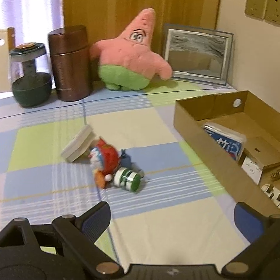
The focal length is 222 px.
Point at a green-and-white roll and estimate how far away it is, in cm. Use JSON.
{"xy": [128, 181], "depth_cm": 32.6}
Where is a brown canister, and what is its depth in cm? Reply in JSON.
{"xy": [70, 62], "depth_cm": 48.3}
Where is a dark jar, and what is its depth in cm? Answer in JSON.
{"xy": [29, 77], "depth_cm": 47.5}
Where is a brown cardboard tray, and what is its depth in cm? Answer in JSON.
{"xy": [193, 129], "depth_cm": 40.0}
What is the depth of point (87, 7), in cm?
48.7
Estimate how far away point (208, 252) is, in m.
0.273
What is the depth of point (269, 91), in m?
0.551
